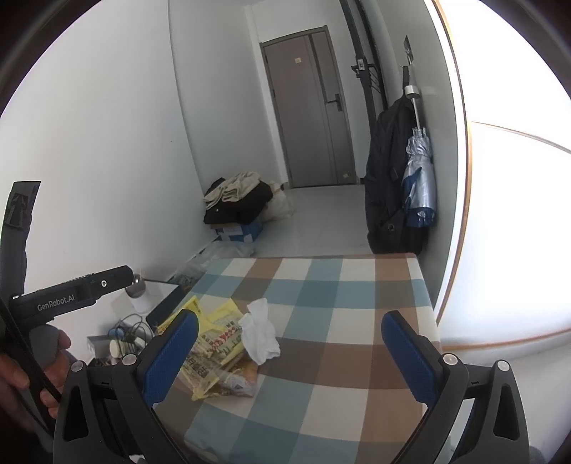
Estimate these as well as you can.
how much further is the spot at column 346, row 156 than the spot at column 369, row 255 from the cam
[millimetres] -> 1914 millimetres
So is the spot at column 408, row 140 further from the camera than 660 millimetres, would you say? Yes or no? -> No
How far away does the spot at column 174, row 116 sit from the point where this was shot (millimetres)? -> 1085 millimetres
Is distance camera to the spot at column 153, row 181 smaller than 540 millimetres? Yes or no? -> No
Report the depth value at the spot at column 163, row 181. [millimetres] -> 1101 millimetres
